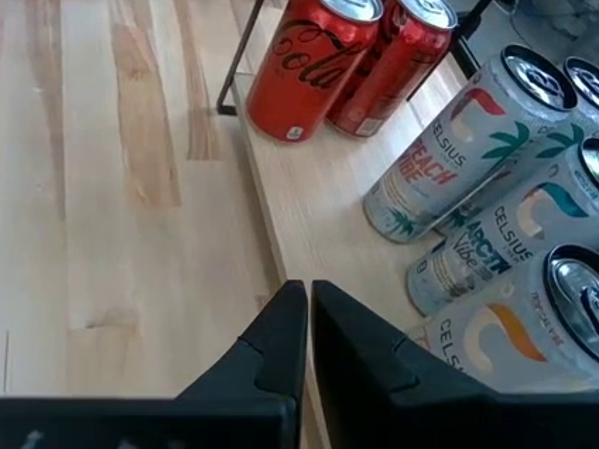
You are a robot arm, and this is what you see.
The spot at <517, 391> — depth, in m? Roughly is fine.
The camera is 0.19 m from the spot at <517, 391>.
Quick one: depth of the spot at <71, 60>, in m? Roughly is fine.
Close to 0.40 m.
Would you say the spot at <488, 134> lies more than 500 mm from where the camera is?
no
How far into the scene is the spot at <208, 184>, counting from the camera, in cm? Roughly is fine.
That's 39 cm.
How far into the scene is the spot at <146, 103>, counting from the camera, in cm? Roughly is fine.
I'd say 41 cm.
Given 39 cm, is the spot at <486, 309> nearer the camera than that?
yes
